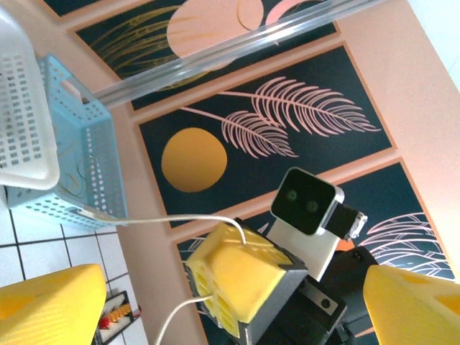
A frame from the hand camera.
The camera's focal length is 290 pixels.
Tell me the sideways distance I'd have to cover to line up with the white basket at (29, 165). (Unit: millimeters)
260 millimeters to the left
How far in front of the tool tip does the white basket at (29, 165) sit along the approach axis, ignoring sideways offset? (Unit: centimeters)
26.1 centimeters
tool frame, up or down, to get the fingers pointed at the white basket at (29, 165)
down
